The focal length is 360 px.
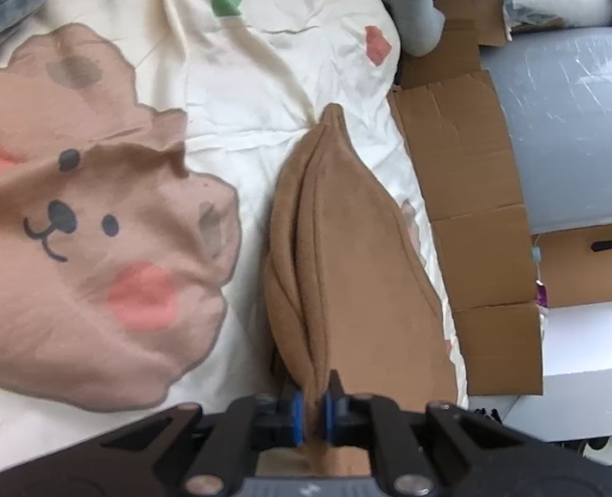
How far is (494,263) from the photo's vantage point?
638 mm

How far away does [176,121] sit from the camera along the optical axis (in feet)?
0.521

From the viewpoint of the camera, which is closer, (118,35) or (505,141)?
(118,35)

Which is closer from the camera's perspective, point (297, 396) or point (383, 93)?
point (297, 396)

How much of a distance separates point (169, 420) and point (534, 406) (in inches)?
34.53

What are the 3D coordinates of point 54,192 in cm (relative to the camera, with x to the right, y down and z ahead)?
(-9.6, -2.4, 10.9)

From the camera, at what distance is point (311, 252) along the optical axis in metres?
0.171

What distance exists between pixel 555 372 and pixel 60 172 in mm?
882

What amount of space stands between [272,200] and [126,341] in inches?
5.51

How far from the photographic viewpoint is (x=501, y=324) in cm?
65.2

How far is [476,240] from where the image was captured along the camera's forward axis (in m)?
0.641

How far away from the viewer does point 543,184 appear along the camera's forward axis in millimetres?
600

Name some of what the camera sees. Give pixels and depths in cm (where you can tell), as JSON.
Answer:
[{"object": "grey wrapped block", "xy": [601, 125]}, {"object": "brown garment", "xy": [345, 269], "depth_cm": 28.3}]

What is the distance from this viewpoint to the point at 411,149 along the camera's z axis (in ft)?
2.077

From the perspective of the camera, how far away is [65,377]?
10.3cm

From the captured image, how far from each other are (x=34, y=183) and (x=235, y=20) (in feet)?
0.597

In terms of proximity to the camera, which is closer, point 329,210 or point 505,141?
point 329,210

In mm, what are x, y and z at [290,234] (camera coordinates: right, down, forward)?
(-8, -7, 179)
